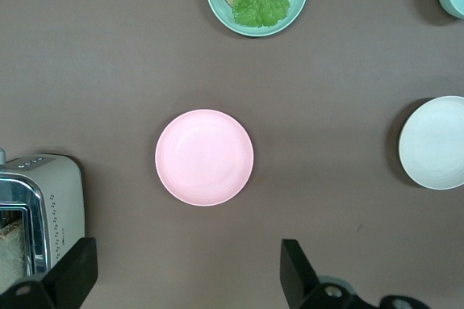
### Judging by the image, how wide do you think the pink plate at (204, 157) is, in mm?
About 201 mm.

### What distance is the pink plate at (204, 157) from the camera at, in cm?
About 65.5 cm.

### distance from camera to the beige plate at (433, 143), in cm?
About 64.7 cm.

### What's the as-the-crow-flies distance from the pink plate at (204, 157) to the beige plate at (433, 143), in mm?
About 479 mm.

